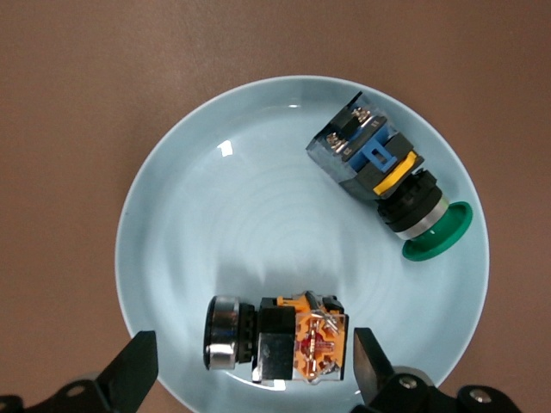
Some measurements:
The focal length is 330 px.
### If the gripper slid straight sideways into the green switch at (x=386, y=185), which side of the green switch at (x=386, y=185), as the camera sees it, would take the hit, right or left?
left

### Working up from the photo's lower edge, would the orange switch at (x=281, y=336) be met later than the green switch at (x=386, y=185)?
no

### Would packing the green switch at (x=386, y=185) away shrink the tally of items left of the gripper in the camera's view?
no

